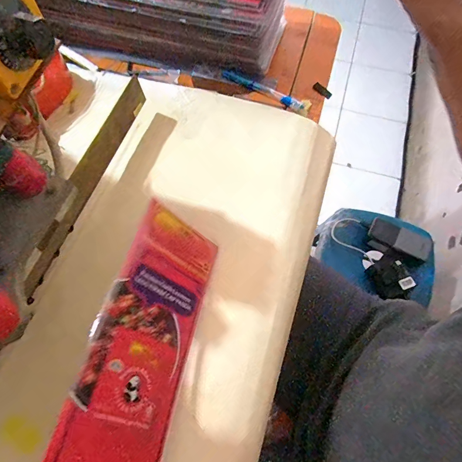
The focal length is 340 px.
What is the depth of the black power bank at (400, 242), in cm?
74.3
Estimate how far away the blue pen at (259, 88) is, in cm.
49.6
